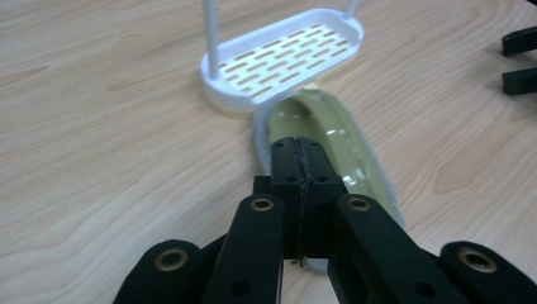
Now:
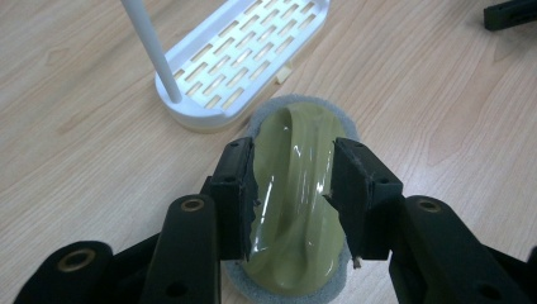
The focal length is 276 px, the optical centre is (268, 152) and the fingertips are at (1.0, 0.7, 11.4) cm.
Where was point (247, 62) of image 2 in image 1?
[281, 70]
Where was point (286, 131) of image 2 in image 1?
[298, 118]
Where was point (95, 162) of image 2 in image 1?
[129, 117]
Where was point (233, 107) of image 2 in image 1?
[260, 97]
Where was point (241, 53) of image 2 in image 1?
[277, 63]
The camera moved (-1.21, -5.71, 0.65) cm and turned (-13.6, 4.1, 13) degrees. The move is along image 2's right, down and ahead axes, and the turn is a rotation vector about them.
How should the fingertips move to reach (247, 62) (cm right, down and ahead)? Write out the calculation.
Same point in image 1: (281, 70)
Lens distortion: small
Corrected for the turn = (281, 70) rotated by (13.6, -4.1, -13) degrees = (233, -7)
Disparity in y = -7 − 62 = -69 px
Pixels from centre = -7 − 152 = -159 px
Depth = (focal length × move down − pixels from centre × move ahead) ÷ disparity = (276 × (-5.71) − (-159) × 0.65) ÷ (-69) = (-1575.96 − (-103.35)) ÷ (-69) = -1472.61 ÷ (-69) = 21.3 cm
Right of the camera = (x − centre x) × depth ÷ focal length = (247 − 268) × 21.3 ÷ 276 = -1.6 cm
Down from the camera = (y − centre y) × depth ÷ focal length = (62 − 152) × 21.3 ÷ 276 = -6.9 cm
Offset = (right, down, depth) − fingertips = (-1.6, -6.9, 21.3) − (1.0, 0.7, 11.4) = (-2.6, -7.6, 9.9) cm
Would closing now pinch that exact spot? no
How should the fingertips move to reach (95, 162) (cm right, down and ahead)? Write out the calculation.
Same point in image 1: (129, 117)
Lens distortion: small
Corrected for the turn = (129, 117) rotated by (13.6, -4.1, -13) degrees = (83, 83)
Disparity in y = 83 − 162 = -79 px
Pixels from centre = 83 − 152 = -69 px
Depth = (focal length × move down − pixels from centre × move ahead) ÷ disparity = (276 × (-5.71) − (-69) × 0.65) ÷ (-79) = (-1575.96 − (-44.85)) ÷ (-79) = -1531.11 ÷ (-79) = 19.4 cm
Right of the camera = (x − centre x) × depth ÷ focal length = (95 − 268) × 19.4 ÷ 276 = -12.2 cm
Down from the camera = (y − centre y) × depth ÷ focal length = (162 − 152) × 19.4 ÷ 276 = 0.7 cm
Offset = (right, down, depth) − fingertips = (-12.2, 0.7, 19.4) − (1.0, 0.7, 11.4) = (-13.2, 0.0, 8.0) cm
Would closing now pinch that exact spot? no
